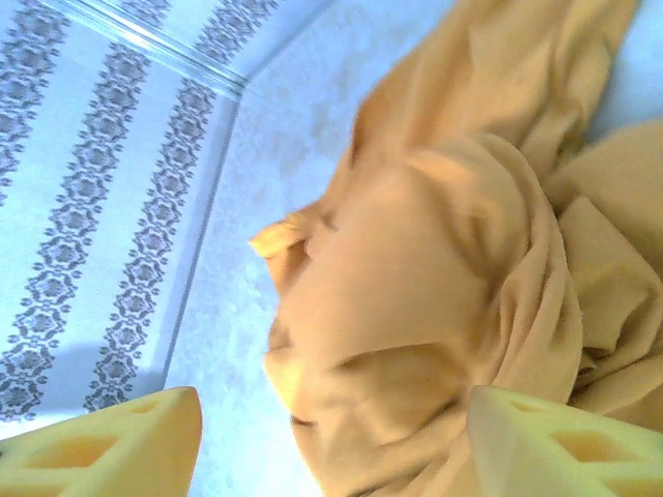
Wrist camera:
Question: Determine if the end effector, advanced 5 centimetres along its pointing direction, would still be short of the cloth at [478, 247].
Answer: Yes

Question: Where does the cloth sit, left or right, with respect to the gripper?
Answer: I'm going with right.

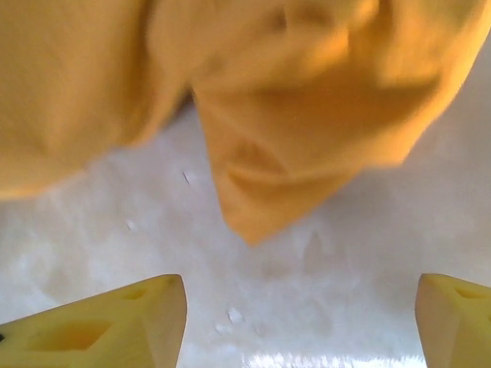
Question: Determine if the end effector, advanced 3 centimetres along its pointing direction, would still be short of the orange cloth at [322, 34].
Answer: Yes

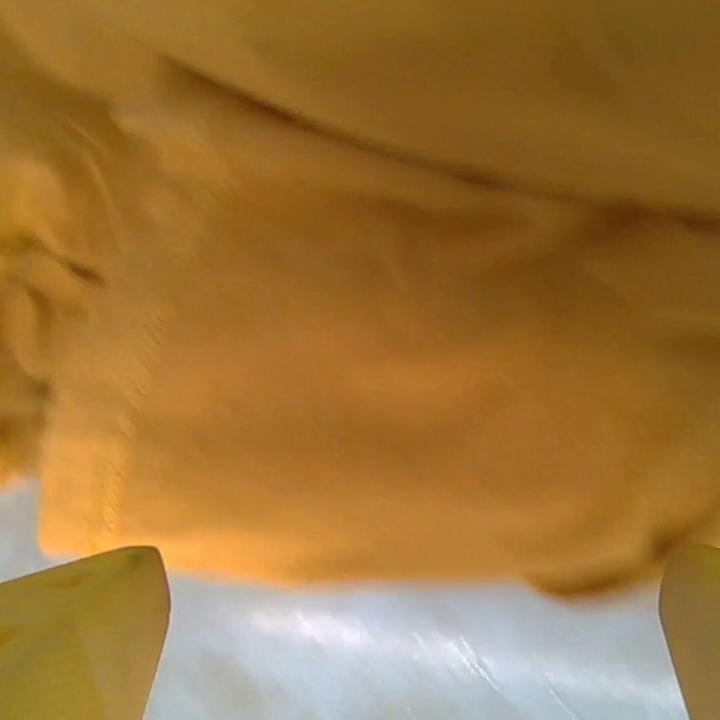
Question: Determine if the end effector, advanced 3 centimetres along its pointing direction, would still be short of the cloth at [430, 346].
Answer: Yes

